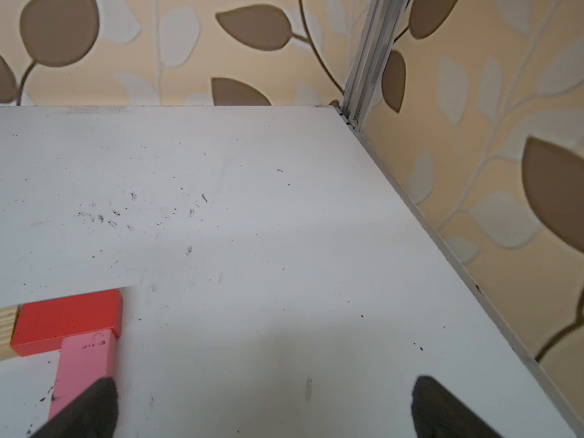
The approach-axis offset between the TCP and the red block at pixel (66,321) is 9cm.
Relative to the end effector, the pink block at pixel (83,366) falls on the left.
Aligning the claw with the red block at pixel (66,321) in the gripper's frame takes 13cm left and 6cm down.
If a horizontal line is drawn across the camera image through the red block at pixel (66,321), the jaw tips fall below it.
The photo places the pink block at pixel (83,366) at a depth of 19cm.
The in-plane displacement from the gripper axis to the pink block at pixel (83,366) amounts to 11cm left and 7cm down.
